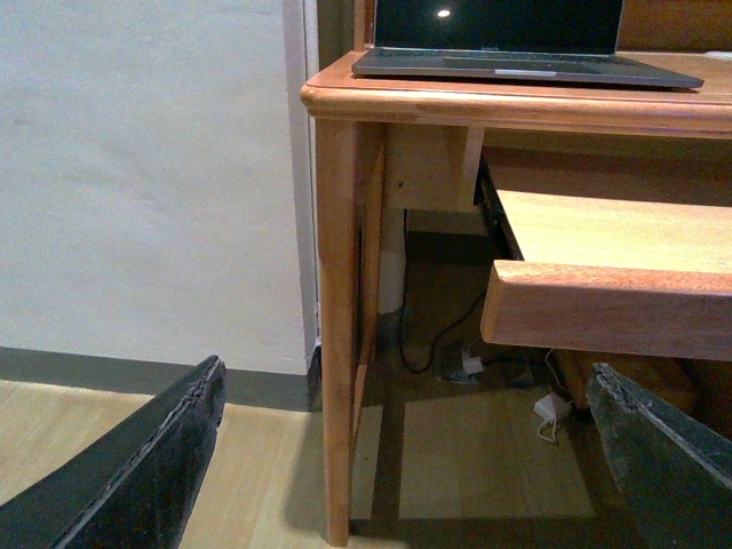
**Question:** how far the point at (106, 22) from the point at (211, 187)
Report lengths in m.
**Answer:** 0.256 m.

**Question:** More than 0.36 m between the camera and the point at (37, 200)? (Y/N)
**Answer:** Y.

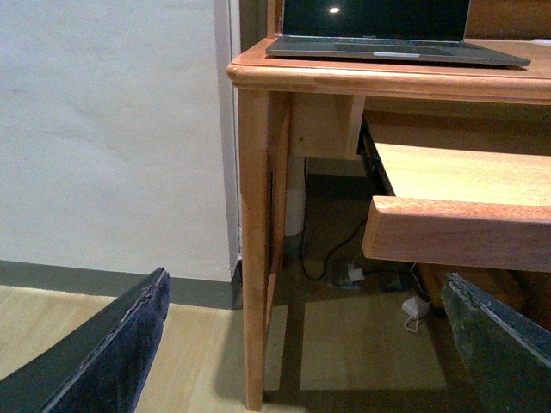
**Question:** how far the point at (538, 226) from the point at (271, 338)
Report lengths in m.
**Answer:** 0.767 m.

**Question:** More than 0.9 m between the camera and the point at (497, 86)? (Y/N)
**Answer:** N.

